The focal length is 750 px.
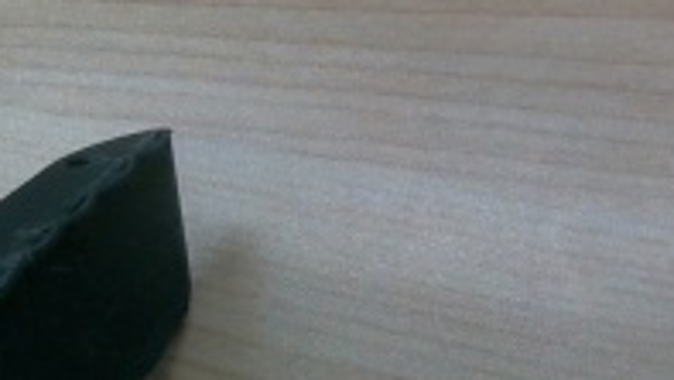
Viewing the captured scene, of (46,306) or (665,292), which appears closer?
(46,306)

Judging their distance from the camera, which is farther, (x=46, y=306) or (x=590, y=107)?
(x=590, y=107)

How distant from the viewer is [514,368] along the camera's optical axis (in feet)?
0.306

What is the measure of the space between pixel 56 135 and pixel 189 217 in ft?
0.081

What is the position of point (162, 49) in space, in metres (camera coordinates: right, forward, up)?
(-0.026, 0.119, 0.022)

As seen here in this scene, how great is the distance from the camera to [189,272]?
0.105m

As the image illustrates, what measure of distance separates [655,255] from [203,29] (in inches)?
2.96

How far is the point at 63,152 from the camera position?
11.6 cm

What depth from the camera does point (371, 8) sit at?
4.56 inches

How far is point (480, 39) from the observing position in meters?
0.110

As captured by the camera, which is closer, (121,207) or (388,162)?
(121,207)

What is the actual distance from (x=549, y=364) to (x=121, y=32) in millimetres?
81

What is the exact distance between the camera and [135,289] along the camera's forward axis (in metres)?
0.081

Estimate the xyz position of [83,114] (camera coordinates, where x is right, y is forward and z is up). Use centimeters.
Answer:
(-3.6, 11.8, 1.1)

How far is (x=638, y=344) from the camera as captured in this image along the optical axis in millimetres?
91

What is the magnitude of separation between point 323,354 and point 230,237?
0.068 feet

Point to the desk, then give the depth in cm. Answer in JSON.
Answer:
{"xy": [480, 8], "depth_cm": 11.2}

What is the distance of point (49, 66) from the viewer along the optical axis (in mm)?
122
